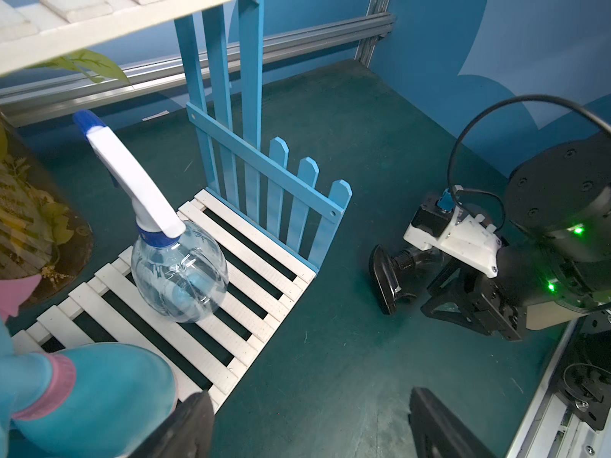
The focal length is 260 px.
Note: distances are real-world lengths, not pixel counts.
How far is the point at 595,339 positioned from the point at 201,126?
569 millimetres

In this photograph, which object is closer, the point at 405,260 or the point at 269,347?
the point at 269,347

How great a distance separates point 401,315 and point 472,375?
0.113 m

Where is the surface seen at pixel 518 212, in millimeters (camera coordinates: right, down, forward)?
(174, -12, 204)

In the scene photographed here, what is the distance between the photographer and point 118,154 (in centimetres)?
14.9

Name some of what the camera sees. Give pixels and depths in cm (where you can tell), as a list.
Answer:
- light blue bottle [100,392]: 16.9 cm
- clear bottle [179,277]

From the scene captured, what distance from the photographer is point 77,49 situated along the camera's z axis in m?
0.111

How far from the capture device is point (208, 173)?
34.9 cm

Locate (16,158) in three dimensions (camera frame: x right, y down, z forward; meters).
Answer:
(-0.252, -0.058, 0.233)

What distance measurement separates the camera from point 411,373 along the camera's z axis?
316 millimetres

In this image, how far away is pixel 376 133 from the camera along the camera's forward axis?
20.90 inches

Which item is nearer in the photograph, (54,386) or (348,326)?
(54,386)

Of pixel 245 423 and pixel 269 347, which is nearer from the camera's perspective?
pixel 245 423

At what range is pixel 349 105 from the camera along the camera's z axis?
562 millimetres

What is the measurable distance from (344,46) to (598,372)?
731 mm

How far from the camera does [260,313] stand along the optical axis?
31.7 cm

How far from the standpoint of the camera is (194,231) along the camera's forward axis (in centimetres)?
22.9

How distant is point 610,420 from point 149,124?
760 millimetres
